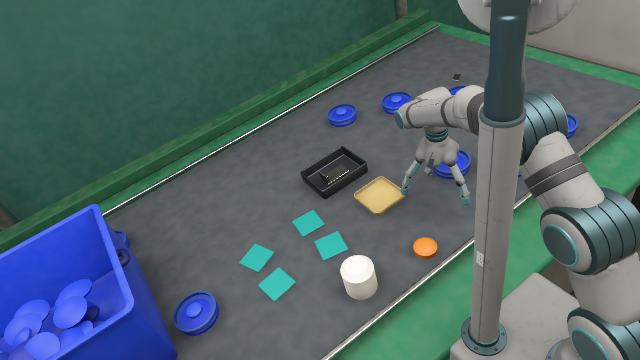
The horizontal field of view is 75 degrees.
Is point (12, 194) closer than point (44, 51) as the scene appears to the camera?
No

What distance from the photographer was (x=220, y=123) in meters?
1.876

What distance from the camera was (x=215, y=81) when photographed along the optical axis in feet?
7.295

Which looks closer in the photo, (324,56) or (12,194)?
(12,194)

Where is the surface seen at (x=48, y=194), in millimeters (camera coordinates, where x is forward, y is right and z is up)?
(2014, -1308, -70)

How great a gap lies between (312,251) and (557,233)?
2.585 feet

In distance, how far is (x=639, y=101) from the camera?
4.796ft

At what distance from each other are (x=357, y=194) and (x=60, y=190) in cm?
152.1

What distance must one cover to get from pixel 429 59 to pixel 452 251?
1.125m

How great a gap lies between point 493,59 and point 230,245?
1.109 metres

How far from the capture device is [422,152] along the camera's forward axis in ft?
3.874

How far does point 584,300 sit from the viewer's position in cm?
64.5

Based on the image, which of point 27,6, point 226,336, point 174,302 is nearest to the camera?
point 226,336

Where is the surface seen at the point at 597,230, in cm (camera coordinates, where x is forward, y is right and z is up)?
(57.5, 38.2, -6.9)

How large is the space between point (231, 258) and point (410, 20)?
1.607 metres

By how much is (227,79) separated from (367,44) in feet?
2.514

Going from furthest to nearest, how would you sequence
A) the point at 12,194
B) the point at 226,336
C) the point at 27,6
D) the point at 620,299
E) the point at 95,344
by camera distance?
the point at 12,194
the point at 27,6
the point at 226,336
the point at 95,344
the point at 620,299

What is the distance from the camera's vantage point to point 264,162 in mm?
1677

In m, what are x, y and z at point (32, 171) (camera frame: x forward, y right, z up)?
(1.927, -1.325, 0.039)

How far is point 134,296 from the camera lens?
1053 millimetres

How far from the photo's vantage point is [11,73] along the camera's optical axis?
1.712 m

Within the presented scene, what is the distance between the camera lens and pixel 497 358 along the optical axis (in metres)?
0.838

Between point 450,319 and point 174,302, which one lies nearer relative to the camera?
point 450,319
